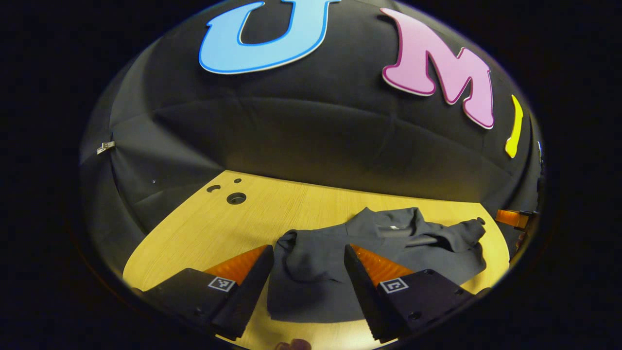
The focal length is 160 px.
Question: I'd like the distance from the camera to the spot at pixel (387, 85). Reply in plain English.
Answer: I'd estimate 8.2 inches.

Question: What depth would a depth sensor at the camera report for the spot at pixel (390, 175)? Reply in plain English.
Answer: The camera is 13.6 inches from the spot at pixel (390, 175).

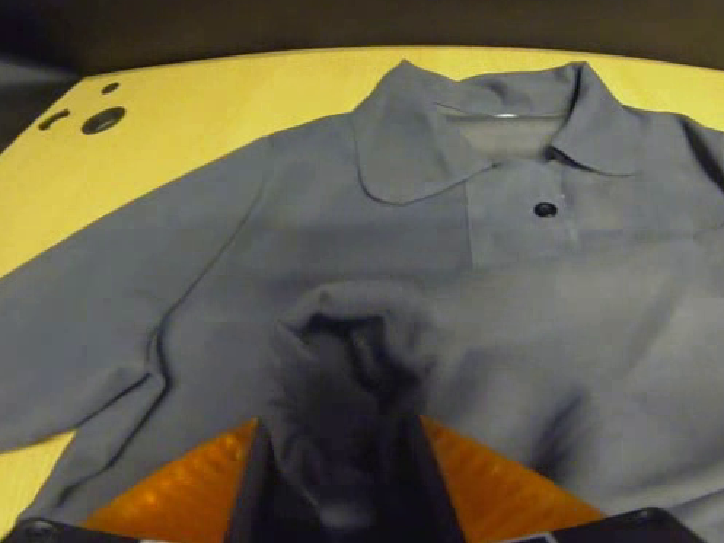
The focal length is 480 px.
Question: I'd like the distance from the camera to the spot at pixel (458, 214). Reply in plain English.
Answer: I'd estimate 11.1 inches.

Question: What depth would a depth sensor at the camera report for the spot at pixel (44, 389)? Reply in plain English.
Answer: The camera is 8.3 inches from the spot at pixel (44, 389).

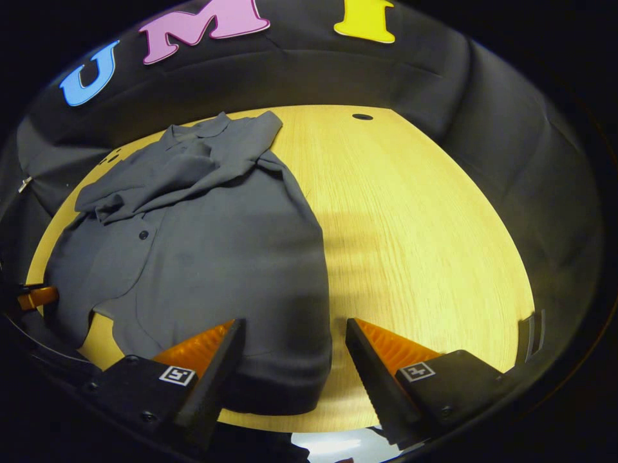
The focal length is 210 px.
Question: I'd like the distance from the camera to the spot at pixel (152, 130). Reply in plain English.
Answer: I'd estimate 19.7 inches.

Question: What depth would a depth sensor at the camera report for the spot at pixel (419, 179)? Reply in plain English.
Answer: The camera is 10.0 inches from the spot at pixel (419, 179).

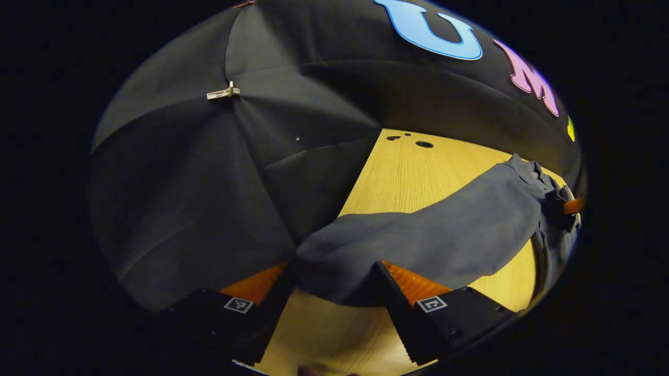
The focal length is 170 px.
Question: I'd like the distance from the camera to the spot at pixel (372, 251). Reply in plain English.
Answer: I'd estimate 5.8 inches.

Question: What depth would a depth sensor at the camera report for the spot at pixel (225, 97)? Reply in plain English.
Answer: The camera is 12.4 inches from the spot at pixel (225, 97).

